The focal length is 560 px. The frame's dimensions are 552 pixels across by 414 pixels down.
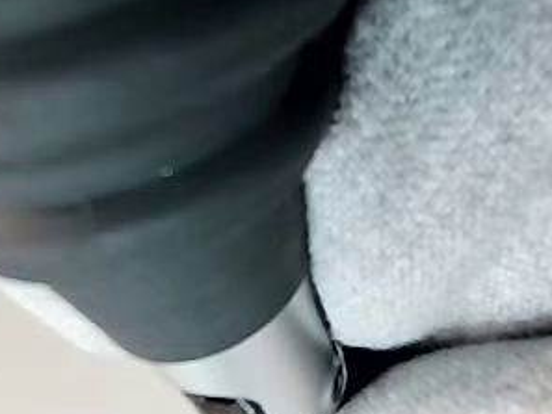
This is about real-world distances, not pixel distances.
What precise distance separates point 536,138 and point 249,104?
0.035 meters

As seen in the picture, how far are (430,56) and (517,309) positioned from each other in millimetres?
35

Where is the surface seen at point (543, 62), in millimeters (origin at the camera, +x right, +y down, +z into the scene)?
(32, -17, 62)

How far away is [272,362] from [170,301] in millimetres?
19

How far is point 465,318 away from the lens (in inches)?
2.96

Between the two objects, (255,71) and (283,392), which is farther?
(283,392)

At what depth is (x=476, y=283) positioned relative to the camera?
0.232ft

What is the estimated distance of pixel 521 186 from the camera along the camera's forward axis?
0.067 m

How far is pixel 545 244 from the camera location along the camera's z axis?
68 mm

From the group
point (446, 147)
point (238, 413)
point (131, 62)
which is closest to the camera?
point (131, 62)

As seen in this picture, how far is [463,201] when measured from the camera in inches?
2.72

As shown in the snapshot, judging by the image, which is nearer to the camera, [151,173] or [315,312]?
[151,173]

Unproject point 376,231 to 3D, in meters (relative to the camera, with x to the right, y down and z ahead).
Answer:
(0.013, 0.003, 0.072)

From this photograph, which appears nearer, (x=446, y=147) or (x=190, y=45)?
(x=190, y=45)

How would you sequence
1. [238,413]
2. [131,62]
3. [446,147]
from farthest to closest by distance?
[238,413] → [446,147] → [131,62]

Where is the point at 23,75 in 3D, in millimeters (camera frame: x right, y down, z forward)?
(-20, -10, 48)

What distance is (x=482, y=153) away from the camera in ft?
0.221

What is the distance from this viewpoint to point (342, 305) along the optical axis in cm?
7.7

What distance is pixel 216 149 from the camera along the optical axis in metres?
0.057

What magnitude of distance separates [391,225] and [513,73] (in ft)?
0.080

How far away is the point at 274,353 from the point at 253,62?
0.043 m

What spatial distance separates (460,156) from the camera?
0.068 m
